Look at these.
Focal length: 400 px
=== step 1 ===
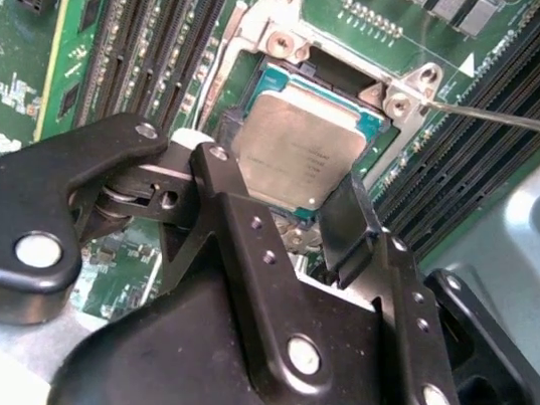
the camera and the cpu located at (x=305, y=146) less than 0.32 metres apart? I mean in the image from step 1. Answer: yes
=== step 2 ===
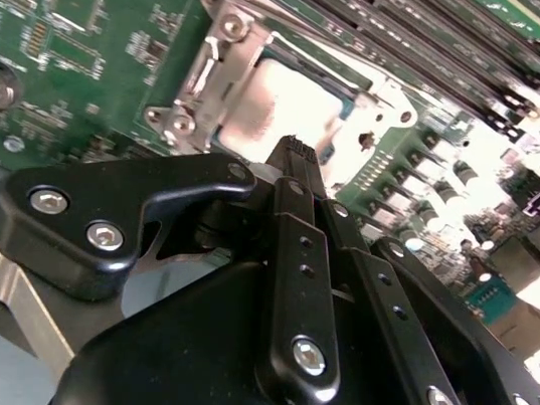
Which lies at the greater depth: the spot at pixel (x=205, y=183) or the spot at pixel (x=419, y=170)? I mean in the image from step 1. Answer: the spot at pixel (x=419, y=170)
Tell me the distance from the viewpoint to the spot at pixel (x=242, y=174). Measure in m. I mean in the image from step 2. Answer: 0.115 metres
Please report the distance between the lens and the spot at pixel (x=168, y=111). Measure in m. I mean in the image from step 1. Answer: 0.141 metres
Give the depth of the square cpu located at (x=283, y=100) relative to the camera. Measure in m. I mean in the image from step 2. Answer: 0.160 metres
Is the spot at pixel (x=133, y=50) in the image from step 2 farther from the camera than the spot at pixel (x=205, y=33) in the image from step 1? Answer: yes
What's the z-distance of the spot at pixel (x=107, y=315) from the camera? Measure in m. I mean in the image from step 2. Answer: 0.070 metres
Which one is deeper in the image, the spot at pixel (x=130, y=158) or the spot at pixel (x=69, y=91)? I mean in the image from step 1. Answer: the spot at pixel (x=69, y=91)
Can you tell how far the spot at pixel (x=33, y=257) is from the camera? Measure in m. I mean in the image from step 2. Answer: 0.068 metres
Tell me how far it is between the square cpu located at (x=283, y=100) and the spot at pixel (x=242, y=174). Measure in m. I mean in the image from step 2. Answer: 0.057 metres
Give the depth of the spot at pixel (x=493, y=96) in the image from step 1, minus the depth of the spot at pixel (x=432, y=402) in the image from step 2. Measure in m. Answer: 0.071 metres
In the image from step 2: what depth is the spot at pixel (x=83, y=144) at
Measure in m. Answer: 0.180 metres
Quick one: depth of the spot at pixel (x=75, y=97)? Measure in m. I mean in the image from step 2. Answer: 0.168 metres
